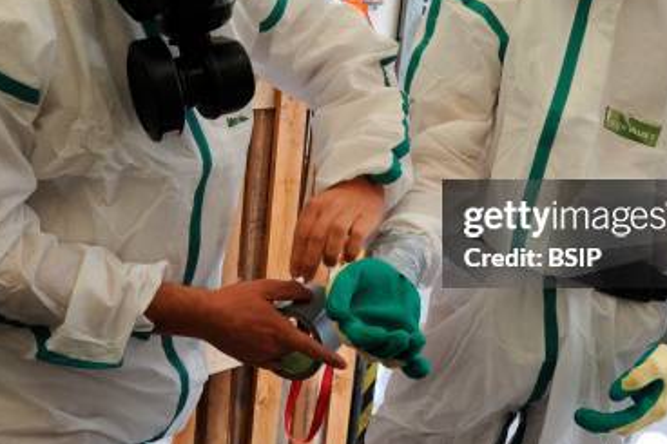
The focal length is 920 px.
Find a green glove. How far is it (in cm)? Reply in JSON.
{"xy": [379, 314], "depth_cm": 98.5}
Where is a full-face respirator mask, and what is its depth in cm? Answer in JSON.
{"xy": [185, 8], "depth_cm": 96.2}
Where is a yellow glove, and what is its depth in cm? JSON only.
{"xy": [642, 394], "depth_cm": 114.8}
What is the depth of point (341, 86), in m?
1.191
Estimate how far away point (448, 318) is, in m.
1.382
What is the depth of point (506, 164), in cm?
127.2
